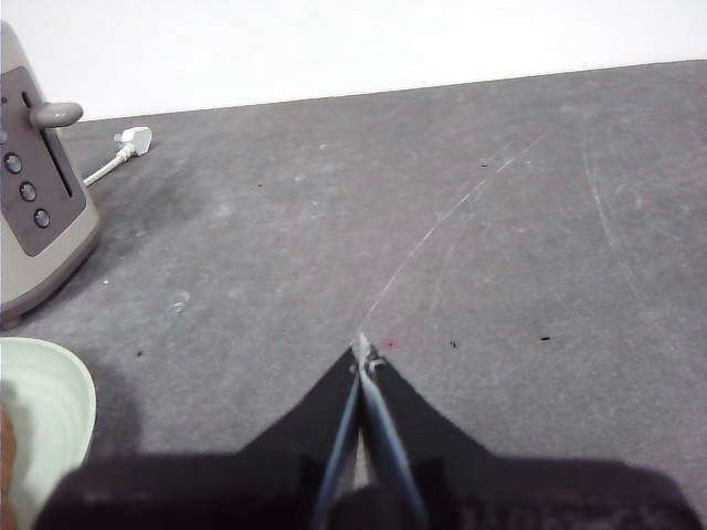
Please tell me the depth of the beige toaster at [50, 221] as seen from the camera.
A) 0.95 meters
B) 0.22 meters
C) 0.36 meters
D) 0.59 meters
C)
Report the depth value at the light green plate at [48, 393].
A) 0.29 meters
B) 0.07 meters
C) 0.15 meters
A)
